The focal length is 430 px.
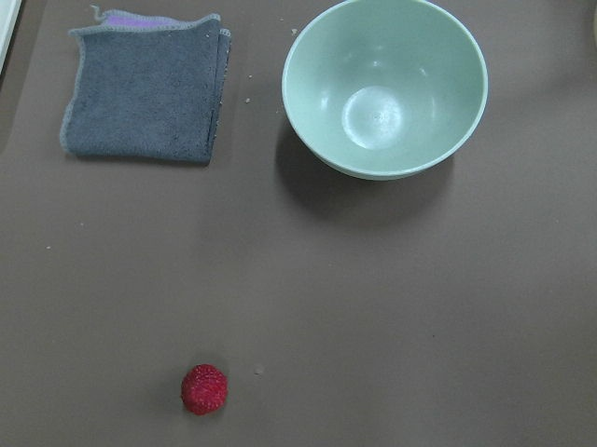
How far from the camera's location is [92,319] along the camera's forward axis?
1.062ft

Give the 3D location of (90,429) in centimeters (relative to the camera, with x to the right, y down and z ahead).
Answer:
(-14.9, 14.8, 30.6)

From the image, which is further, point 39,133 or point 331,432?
point 39,133

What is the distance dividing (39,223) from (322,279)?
0.231m

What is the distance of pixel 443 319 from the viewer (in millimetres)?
301

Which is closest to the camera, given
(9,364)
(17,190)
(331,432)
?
(331,432)

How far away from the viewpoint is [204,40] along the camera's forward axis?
1.155 feet

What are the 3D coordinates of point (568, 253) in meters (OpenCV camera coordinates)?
(0.190, 0.022, 0.304)

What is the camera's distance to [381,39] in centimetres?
32.1

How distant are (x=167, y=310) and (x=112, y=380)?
62mm

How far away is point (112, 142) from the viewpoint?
1.113ft

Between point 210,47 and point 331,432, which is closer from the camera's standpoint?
point 331,432

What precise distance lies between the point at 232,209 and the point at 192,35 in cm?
15.0

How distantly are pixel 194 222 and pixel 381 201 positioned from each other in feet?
0.474

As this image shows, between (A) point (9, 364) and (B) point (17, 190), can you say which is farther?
(B) point (17, 190)

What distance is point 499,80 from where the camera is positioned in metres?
0.337

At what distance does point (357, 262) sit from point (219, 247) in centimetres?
10.4

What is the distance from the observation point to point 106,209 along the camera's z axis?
34.3cm

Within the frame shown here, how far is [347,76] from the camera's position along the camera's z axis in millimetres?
332

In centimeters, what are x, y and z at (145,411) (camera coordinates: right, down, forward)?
(-11.0, 13.4, 30.5)

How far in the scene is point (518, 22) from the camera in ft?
1.138

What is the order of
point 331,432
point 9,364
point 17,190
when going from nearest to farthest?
point 331,432
point 9,364
point 17,190

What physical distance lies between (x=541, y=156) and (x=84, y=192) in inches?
14.00
